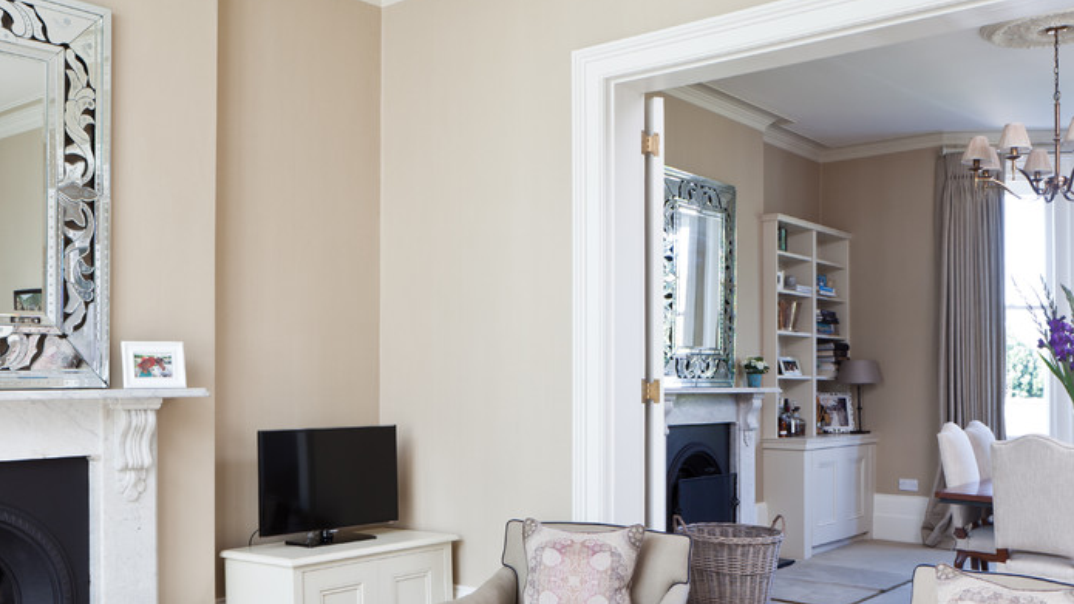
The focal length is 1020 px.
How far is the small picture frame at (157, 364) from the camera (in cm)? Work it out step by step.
Edges: (121, 364), (184, 364)
Real size ≈ 23.8 cm
Size in pixels = 184 - 121 = 63 px
Distance from the camera = focal length · real size / size in pixels = 1020 · 23.8 / 63 = 385.3 cm
